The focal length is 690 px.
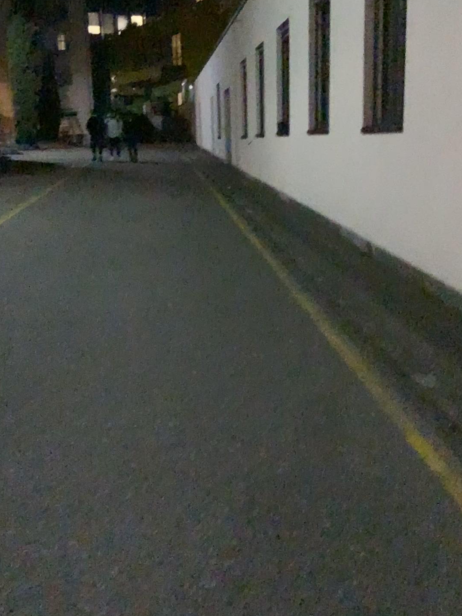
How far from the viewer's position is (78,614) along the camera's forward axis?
2.03m

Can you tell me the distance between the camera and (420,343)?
170 inches

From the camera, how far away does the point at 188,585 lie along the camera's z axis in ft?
7.07

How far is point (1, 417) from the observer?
3.32 meters

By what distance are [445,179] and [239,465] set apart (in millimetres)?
2868

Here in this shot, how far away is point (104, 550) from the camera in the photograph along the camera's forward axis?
232cm

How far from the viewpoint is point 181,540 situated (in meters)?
2.38

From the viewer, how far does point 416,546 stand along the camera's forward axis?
2.37 meters

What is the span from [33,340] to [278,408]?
1.78 metres

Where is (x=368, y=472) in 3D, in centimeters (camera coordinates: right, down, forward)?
(57, 68, 286)

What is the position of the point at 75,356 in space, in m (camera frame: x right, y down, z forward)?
(-0.92, 0.29, 4.13)

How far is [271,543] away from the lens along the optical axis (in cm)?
237

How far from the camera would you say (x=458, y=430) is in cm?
321

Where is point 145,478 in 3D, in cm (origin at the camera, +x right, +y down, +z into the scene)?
(-33, 67, 277)

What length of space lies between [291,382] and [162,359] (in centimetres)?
80
